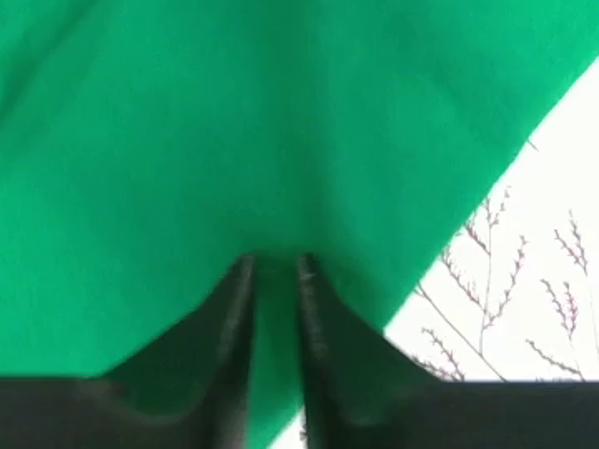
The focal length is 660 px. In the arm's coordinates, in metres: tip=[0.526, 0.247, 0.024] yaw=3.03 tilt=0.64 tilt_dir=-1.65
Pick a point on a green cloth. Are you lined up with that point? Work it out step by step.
Green cloth: pixel (97, 39)
Spot straight below the gripper: (274, 265)
Offset right in the image: about -0.038 m
Offset up in the image: about 0.051 m
Image right, in the arm's axes = (cos(yaw), sin(yaw)) = (cos(3.03), sin(3.03)) = (-0.994, 0.111)
Image up, in the arm's axes = (-sin(yaw), cos(yaw)) = (-0.111, -0.994)
Move = offset right * image right + offset up * image up = -0.038 * (-0.994, 0.111) + 0.051 * (-0.111, -0.994) = (0.032, -0.055) m
Goal = tip + move = (0.526, 0.247) + (0.032, -0.055) = (0.558, 0.192) m
Length of the move = sqrt(0.032^2 + (-0.055)^2) = 0.064 m
Lined up (within 0.02 m)? 0.064 >= 0.02, so no
